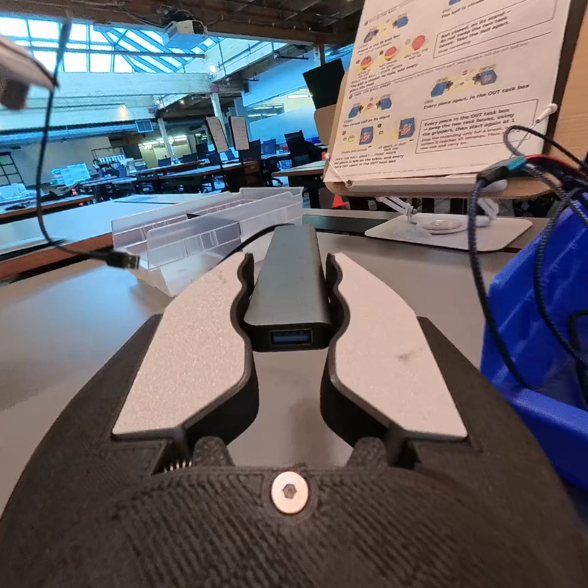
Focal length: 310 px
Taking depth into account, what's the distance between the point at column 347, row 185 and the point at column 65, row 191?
3988 millimetres
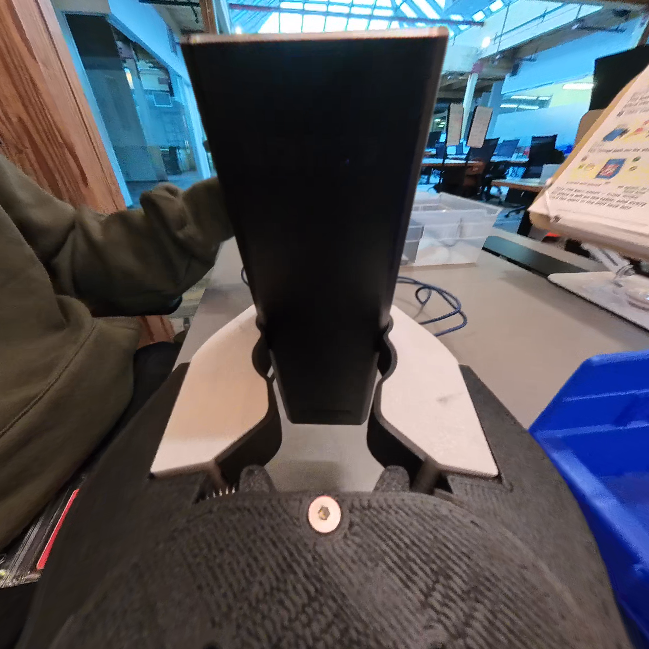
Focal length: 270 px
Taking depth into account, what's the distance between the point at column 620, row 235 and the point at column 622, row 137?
155 millimetres
